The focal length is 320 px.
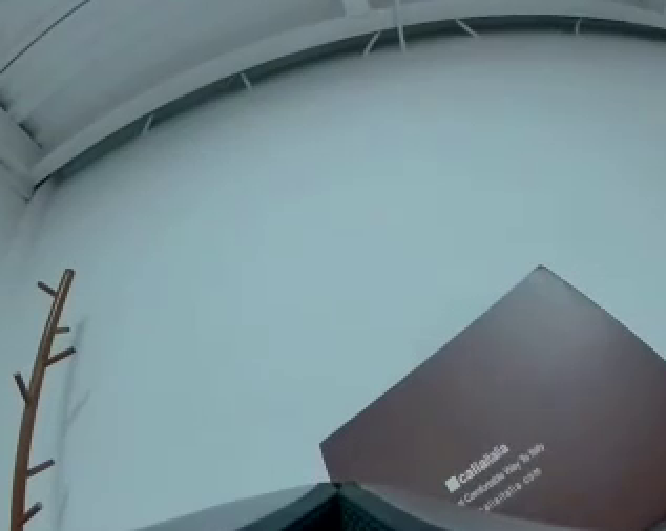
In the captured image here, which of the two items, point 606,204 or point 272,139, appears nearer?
point 606,204

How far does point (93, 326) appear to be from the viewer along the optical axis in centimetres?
87.2

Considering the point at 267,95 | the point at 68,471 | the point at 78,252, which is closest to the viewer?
the point at 68,471

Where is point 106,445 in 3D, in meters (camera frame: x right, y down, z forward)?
(-0.607, 0.450, 0.642)

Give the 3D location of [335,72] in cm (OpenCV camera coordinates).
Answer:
(0.8, -88.2, 138.2)

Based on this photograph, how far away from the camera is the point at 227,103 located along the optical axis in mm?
1439

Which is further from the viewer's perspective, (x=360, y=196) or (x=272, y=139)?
(x=272, y=139)

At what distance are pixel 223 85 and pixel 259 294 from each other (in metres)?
1.26

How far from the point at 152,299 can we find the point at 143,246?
242 millimetres

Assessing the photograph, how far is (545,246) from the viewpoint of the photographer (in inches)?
27.71

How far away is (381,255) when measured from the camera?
782 mm

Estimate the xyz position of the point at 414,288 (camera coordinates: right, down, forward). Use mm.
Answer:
(187, 50, 713)

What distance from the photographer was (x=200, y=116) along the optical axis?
143.7 centimetres

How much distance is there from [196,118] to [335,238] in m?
1.09

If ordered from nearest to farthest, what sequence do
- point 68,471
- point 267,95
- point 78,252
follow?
1. point 68,471
2. point 78,252
3. point 267,95

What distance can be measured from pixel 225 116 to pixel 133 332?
3.352 ft

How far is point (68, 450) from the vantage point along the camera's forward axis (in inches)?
25.64

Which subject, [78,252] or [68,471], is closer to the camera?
[68,471]

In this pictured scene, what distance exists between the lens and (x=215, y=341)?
745 millimetres

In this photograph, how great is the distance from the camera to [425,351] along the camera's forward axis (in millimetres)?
626

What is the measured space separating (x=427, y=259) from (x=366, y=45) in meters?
1.28

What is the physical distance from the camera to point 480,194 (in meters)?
0.83

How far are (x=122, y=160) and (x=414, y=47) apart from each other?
150.2cm
